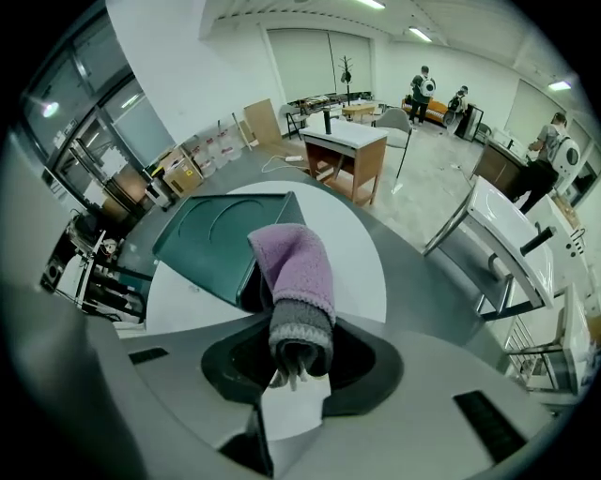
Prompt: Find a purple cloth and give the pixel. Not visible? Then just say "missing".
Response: x=293, y=272

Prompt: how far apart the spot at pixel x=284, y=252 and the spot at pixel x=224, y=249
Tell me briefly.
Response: ~87 mm

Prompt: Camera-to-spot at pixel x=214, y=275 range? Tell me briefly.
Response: Depth: 137 mm.

